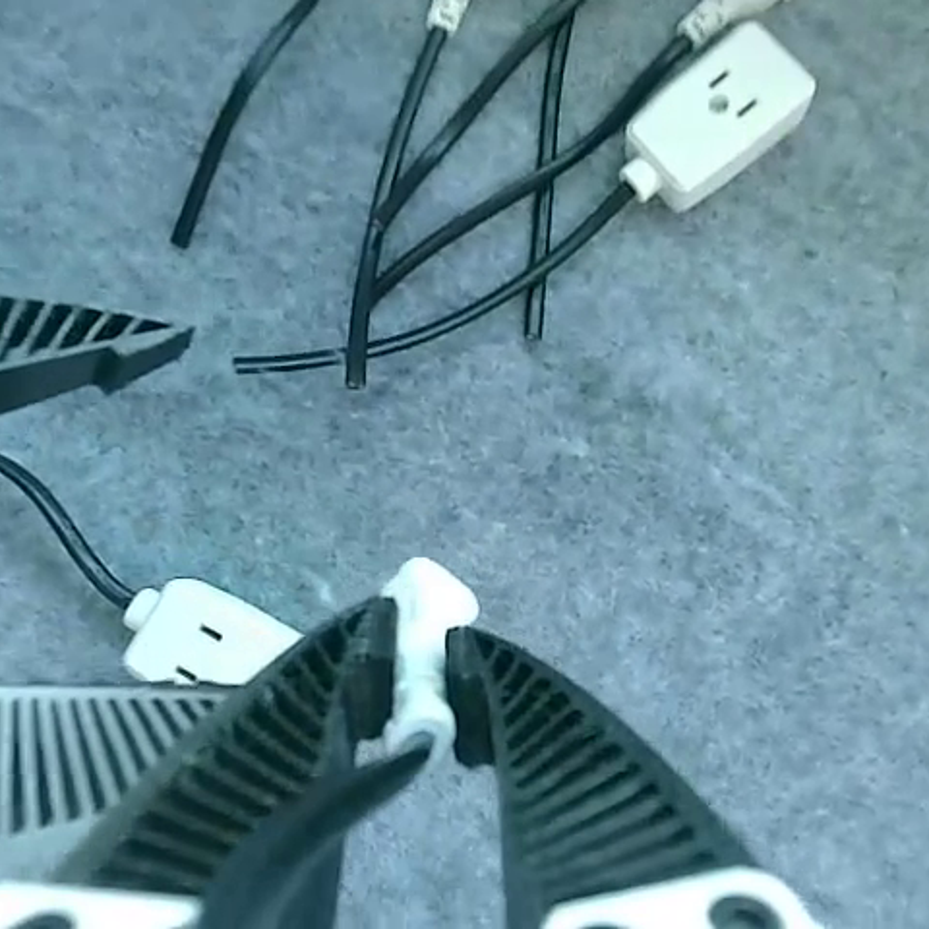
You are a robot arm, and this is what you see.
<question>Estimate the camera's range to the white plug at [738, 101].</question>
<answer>Approx. 22.8 cm.</answer>
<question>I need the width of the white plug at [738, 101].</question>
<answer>Approx. 3.0 cm.</answer>
